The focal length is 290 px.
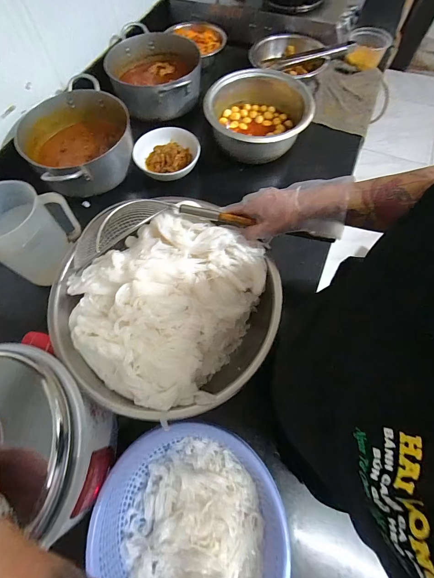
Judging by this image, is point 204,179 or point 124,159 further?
point 204,179

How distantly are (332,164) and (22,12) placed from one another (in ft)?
2.779

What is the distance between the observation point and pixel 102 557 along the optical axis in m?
0.502

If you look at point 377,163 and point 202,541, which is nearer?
point 202,541

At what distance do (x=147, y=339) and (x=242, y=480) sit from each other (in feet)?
0.999

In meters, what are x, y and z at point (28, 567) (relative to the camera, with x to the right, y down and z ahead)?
(-0.150, 0.216, 0.246)

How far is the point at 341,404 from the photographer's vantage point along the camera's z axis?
546 mm

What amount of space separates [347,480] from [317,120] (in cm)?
87.0

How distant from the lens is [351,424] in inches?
21.06

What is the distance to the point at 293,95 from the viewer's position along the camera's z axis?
766mm

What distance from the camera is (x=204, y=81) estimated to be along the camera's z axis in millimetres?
929

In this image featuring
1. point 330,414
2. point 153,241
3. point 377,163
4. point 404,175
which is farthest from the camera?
point 377,163

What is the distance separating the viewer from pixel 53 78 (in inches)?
26.92

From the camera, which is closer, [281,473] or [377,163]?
[281,473]

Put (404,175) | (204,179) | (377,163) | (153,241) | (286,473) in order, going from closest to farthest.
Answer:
1. (404,175)
2. (153,241)
3. (286,473)
4. (204,179)
5. (377,163)

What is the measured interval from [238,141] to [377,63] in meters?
0.702

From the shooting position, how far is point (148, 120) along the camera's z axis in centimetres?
78.8

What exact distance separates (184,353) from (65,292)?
0.844 ft

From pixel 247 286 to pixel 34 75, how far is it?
2.452 feet

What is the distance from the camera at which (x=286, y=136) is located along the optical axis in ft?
2.143

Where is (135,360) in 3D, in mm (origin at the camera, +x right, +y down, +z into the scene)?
(-130, 107, 463)

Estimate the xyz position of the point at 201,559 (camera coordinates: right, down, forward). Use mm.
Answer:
(-27, 399, 488)

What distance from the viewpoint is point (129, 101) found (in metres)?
0.716
